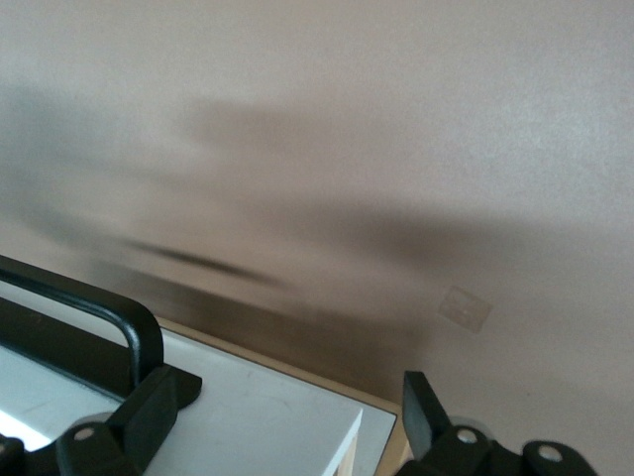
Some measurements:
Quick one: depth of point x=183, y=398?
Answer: 16.0 centimetres
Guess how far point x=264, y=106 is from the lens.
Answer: 28.9 centimetres
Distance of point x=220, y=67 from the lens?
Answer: 29.9 centimetres
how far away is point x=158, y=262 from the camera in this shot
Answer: 35.6 centimetres
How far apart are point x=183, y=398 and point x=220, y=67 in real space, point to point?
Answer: 24.5 centimetres
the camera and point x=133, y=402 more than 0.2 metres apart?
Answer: no
